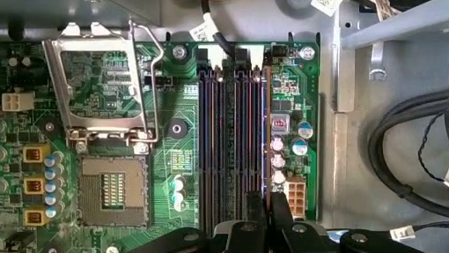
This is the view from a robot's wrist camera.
Quick check: width of the empty CPU socket? -> Probably around 39 mm.
